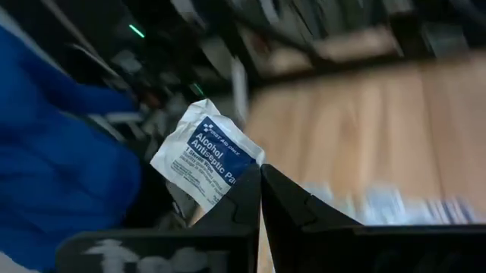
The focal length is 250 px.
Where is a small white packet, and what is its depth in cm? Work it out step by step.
Pixel: (206, 154)
Edges: (178, 186), (234, 125)
Apparent size = √((234 - 178)² + (186 - 125)²) = 83 px
Actual size ≈ 4.2 cm
Distance from the camera = focal length · actual size / apparent size = 250 · 4.2 / 83 = 12.7 cm
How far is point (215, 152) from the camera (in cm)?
12.1
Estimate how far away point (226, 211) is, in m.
0.066
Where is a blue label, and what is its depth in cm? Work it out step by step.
Pixel: (228, 159)
Edges: (209, 162), (230, 139)
Apparent size = √((230 - 209)² + (162 - 139)²) = 31 px
Actual size ≈ 1.5 cm
Distance from the camera = focal length · actual size / apparent size = 250 · 1.5 / 31 = 12.1 cm
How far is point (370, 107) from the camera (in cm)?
48.7
